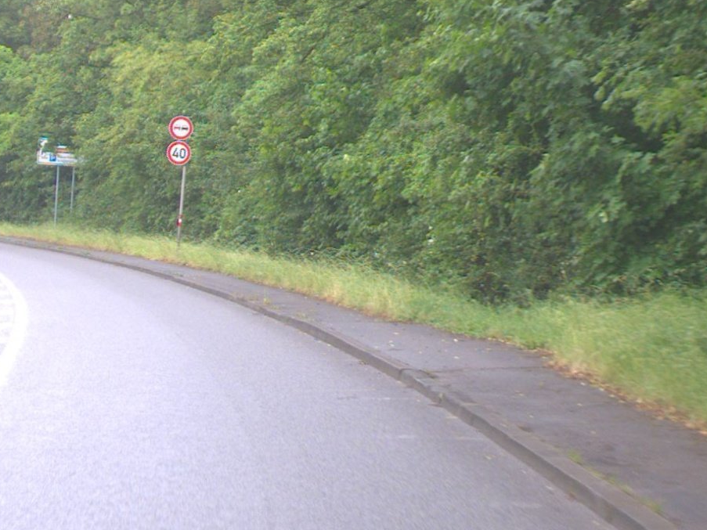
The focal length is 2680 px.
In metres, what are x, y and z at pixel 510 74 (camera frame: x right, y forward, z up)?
(1.90, 32.66, 2.30)

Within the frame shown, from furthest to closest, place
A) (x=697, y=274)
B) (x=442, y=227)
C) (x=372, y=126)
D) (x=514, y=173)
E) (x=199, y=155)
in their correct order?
1. (x=199, y=155)
2. (x=372, y=126)
3. (x=442, y=227)
4. (x=514, y=173)
5. (x=697, y=274)

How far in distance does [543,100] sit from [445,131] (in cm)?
820

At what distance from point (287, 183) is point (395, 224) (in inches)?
550

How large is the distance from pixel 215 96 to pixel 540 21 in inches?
2004

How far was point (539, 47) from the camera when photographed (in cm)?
2944

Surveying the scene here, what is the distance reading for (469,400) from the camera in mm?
20960

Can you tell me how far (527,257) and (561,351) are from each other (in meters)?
10.8

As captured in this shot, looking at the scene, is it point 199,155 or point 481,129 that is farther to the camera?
point 199,155

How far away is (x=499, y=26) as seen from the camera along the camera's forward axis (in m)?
35.8

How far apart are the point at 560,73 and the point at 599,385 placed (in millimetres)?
8799

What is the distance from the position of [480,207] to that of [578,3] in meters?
7.42

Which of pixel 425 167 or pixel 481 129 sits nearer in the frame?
pixel 481 129

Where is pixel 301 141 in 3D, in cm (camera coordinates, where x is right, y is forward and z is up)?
(-110, 5761, 265)

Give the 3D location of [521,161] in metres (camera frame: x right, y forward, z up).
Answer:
(1.92, 30.72, 1.17)

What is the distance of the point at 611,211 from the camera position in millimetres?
29844

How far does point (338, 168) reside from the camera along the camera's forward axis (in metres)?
51.5

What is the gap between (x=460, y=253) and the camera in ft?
143

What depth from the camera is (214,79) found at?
7855 centimetres

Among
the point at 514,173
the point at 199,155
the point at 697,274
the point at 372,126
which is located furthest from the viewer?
the point at 199,155

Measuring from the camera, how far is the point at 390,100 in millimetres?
50825

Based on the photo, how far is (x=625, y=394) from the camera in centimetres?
2135

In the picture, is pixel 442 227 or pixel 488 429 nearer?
pixel 488 429
